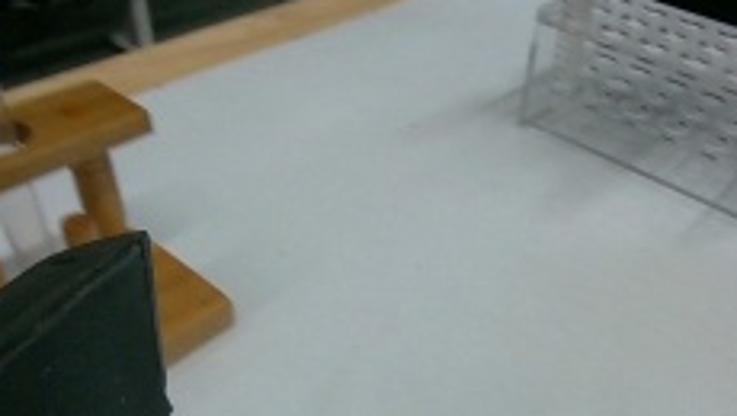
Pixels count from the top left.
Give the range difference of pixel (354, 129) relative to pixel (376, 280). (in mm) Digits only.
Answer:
109
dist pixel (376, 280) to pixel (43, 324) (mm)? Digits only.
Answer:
243
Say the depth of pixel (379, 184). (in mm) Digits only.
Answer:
371
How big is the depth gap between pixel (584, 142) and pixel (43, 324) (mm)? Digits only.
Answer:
337
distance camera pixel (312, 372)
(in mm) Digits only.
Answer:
264
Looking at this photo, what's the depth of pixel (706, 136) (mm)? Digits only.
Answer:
348
